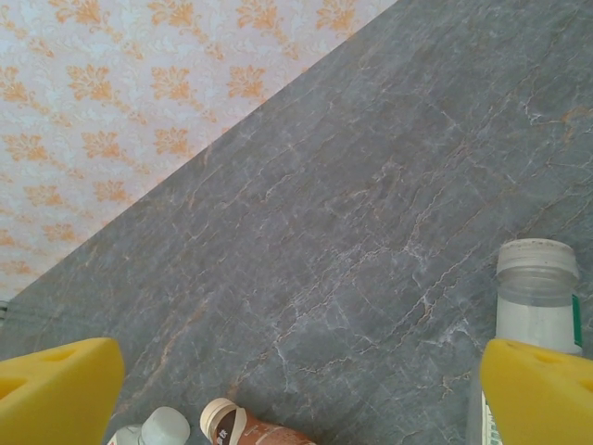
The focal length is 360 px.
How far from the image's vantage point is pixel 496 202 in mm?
272

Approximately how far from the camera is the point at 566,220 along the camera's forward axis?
0.795 feet

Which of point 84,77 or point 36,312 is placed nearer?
point 84,77

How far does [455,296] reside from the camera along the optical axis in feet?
0.858

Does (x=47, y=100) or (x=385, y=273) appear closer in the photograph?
(x=385, y=273)

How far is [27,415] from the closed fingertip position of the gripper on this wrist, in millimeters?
57

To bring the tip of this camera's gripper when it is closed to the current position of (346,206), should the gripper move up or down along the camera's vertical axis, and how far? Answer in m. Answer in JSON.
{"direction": "up", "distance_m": 0.048}

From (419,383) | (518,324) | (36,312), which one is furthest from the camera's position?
(36,312)

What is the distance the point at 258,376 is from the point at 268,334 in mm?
38

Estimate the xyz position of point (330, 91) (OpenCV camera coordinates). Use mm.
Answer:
(36, -153, 432)

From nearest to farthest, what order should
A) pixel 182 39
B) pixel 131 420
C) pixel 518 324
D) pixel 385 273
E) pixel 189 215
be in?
1. pixel 518 324
2. pixel 385 273
3. pixel 131 420
4. pixel 182 39
5. pixel 189 215

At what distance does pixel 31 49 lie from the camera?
39.5 centimetres

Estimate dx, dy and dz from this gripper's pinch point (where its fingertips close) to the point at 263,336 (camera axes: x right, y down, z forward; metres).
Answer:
(-0.035, 0.075, 0.248)

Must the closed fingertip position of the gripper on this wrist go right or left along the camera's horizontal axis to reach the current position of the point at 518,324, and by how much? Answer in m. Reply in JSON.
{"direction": "right", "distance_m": 0.119}

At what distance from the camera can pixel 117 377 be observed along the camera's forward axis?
0.302ft

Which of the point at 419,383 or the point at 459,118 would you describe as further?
the point at 459,118

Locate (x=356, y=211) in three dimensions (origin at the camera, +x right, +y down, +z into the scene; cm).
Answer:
(5.3, -0.7, 34.1)

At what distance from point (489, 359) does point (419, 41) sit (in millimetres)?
380

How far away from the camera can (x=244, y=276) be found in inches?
15.20

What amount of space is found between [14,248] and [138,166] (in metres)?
0.301

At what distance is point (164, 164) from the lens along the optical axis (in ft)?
1.822

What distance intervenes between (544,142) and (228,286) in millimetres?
318

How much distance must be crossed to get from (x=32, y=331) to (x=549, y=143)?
2.503 ft

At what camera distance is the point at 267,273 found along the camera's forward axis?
0.370 metres

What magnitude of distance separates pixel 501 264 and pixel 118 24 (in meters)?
0.439

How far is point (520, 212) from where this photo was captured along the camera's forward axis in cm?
26.0

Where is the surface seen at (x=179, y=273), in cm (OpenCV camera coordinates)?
(-15.0, 6.8, 45.0)
